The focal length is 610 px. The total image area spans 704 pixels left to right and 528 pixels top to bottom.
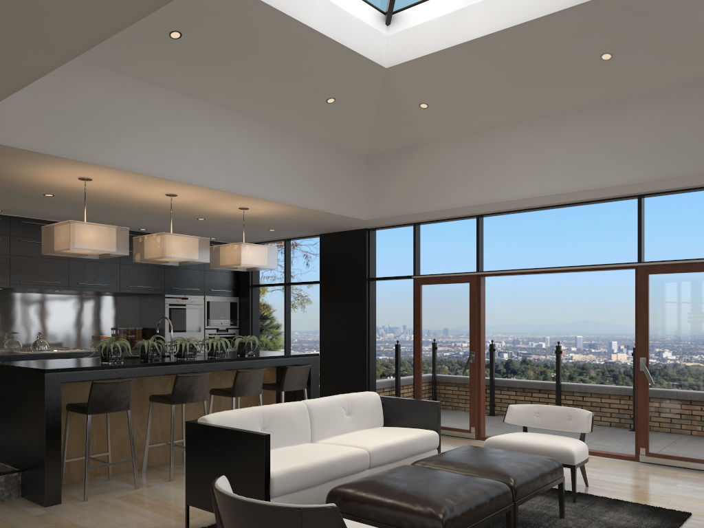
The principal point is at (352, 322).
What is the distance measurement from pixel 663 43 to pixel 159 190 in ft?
15.4

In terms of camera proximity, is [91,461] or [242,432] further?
[91,461]

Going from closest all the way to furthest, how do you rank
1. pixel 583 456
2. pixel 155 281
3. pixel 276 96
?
pixel 583 456, pixel 276 96, pixel 155 281

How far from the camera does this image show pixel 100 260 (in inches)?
325

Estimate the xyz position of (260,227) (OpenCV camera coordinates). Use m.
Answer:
(-1.26, -1.30, 8.39)

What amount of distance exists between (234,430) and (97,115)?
9.81 ft

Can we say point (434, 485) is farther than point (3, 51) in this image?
Yes

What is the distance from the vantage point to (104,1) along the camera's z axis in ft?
8.10

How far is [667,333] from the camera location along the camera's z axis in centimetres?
601

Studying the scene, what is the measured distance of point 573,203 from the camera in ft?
21.8

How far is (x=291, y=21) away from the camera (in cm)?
502

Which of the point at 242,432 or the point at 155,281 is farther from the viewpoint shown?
the point at 155,281

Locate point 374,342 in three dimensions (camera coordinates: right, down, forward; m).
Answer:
(0.31, 0.29, 8.46)

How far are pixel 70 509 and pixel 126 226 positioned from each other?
15.2ft

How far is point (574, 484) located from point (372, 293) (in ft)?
14.2

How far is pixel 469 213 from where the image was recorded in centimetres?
728

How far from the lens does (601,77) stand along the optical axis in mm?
5535

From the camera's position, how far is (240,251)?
657 cm

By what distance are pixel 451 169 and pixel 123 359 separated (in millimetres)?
4110

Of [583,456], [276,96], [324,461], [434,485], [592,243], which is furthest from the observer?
[592,243]

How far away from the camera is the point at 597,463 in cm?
617

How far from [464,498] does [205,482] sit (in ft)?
5.69

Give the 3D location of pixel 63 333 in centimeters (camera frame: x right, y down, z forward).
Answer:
(-407, 16, 857)
